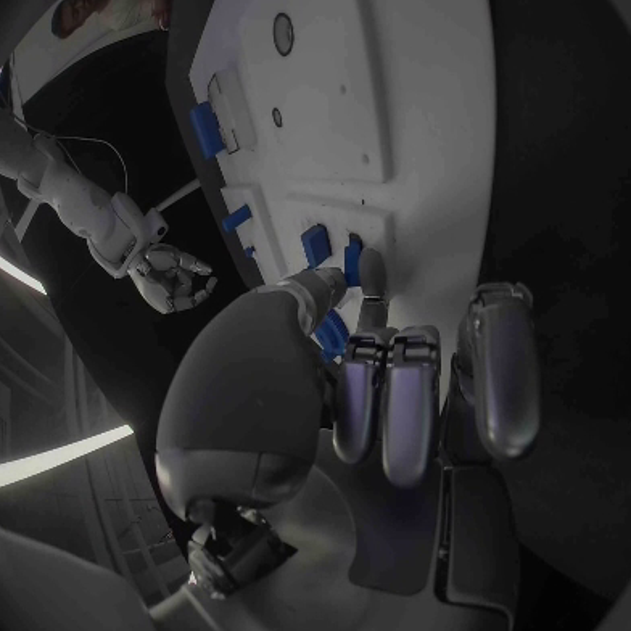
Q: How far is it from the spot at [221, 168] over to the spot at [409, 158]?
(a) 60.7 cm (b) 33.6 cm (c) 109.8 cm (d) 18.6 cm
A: b
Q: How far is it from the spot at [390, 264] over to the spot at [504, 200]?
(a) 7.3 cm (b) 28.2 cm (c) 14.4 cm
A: a
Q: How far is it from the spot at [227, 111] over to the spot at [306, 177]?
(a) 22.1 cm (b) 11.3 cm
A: b
